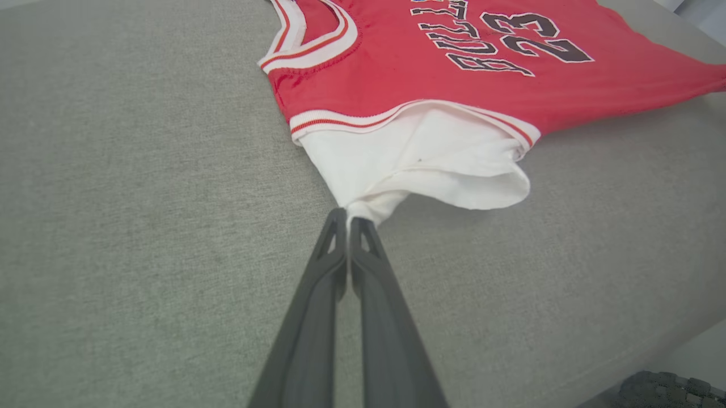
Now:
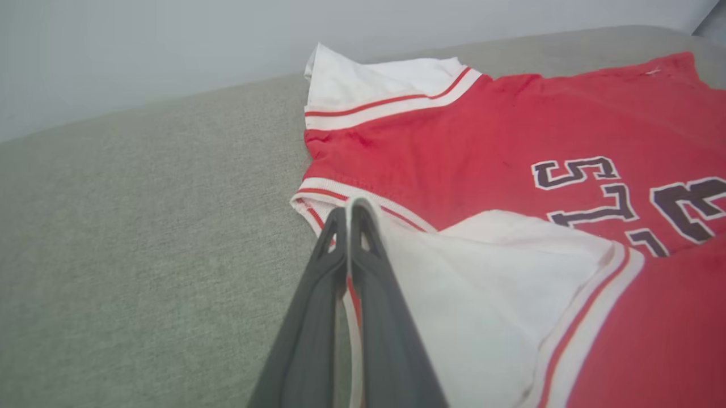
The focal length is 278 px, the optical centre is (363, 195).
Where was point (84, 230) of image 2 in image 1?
[136, 34]
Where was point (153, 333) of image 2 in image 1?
[185, 76]
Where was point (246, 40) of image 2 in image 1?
out of view
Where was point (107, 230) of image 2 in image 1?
[152, 34]
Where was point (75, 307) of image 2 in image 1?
[133, 65]
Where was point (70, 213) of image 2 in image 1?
[125, 26]
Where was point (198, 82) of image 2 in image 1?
out of view
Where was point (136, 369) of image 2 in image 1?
[174, 89]
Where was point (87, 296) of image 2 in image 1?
[141, 60]
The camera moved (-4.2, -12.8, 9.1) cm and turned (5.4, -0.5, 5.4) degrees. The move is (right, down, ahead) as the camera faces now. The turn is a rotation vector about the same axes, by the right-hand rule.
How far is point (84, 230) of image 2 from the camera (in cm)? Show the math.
Same point in image 1: (136, 34)
Lens distortion: too large to triangulate
Depth ≈ 16.8 cm
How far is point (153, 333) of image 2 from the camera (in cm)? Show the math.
Same point in image 1: (185, 76)
Lens distortion: too large to triangulate
Depth ≈ 13.2 cm
